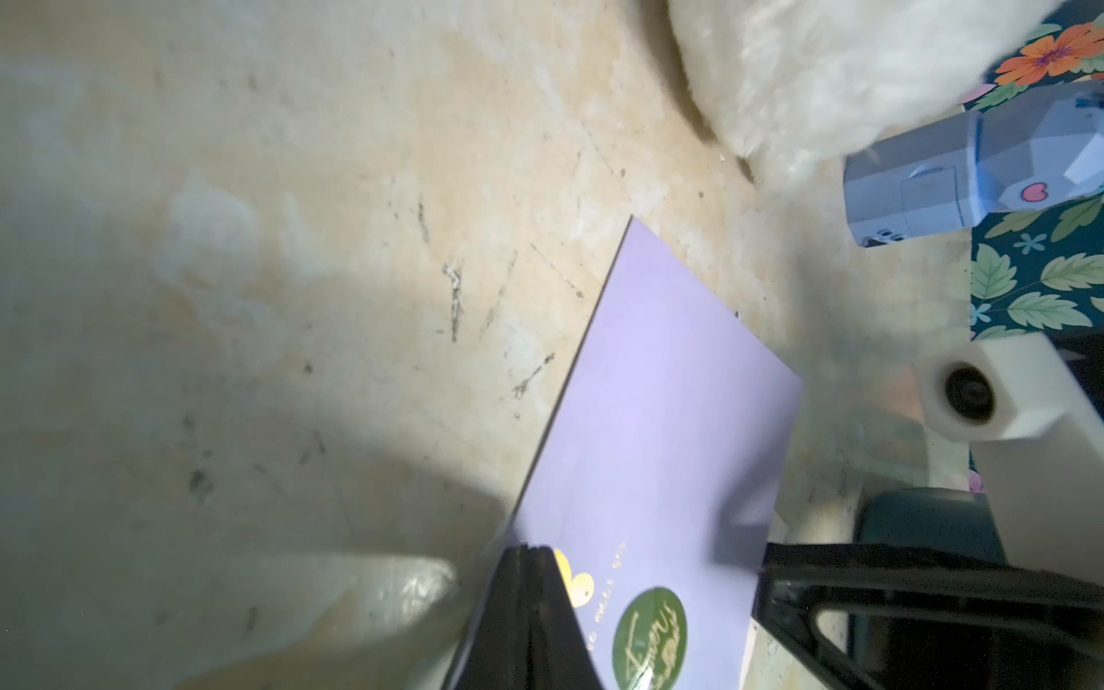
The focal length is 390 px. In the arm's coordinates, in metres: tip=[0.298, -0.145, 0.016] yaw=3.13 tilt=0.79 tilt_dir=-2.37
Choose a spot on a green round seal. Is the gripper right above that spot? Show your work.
Green round seal: pixel (650, 639)
Going straight down, the gripper lands at: (522, 556)
Gap right in the image: about 0.049 m
Gap up in the image: about -0.037 m
Image right, in the arm's axes = (cos(yaw), sin(yaw)) = (cos(3.13), sin(3.13)) = (-1.000, 0.012)
Image up, in the arm's axes = (-sin(yaw), cos(yaw)) = (-0.012, -1.000)
Move = gap right * image right + gap up * image up = 0.049 * (-1.000, 0.012) + (-0.037) * (-0.012, -1.000) = (-0.049, 0.038) m
Target = tip + move = (0.298, -0.145) + (-0.049, 0.038) = (0.249, -0.107) m
Distance to move = sqrt((-0.049)^2 + 0.038^2) = 0.062 m
Lined up (within 0.02 m)? 0.062 >= 0.02, so no
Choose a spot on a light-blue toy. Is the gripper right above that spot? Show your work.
Light-blue toy: pixel (932, 186)
Going straight down, the gripper lands at: (522, 556)
Gap right in the image: about 0.247 m
Gap up in the image: about 0.140 m
Image right, in the arm's axes = (cos(yaw), sin(yaw)) = (cos(3.13), sin(3.13)) = (-1.000, 0.012)
Image up, in the arm's axes = (-sin(yaw), cos(yaw)) = (-0.012, -1.000)
Move = gap right * image right + gap up * image up = 0.247 * (-1.000, 0.012) + 0.140 * (-0.012, -1.000) = (-0.249, -0.137) m
Target = tip + move = (0.298, -0.145) + (-0.249, -0.137) = (0.049, -0.282) m
Distance to move = sqrt((-0.249)^2 + (-0.137)^2) = 0.284 m
Lined up (within 0.02 m)? 0.284 >= 0.02, so no
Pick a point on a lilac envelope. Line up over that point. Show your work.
Lilac envelope: pixel (658, 419)
Going straight down, the gripper lands at: (522, 556)
Gap right in the image: about 0.054 m
Gap up in the image: about 0.029 m
Image right, in the arm's axes = (cos(yaw), sin(yaw)) = (cos(3.13), sin(3.13)) = (-1.000, 0.012)
Image up, in the arm's axes = (-sin(yaw), cos(yaw)) = (-0.012, -1.000)
Move = gap right * image right + gap up * image up = 0.054 * (-1.000, 0.012) + 0.029 * (-0.012, -1.000) = (-0.054, -0.028) m
Target = tip + move = (0.298, -0.145) + (-0.054, -0.028) = (0.244, -0.173) m
Distance to move = sqrt((-0.054)^2 + (-0.028)^2) = 0.061 m
Lined up before moving (within 0.02 m)? 0.061 >= 0.02, so no
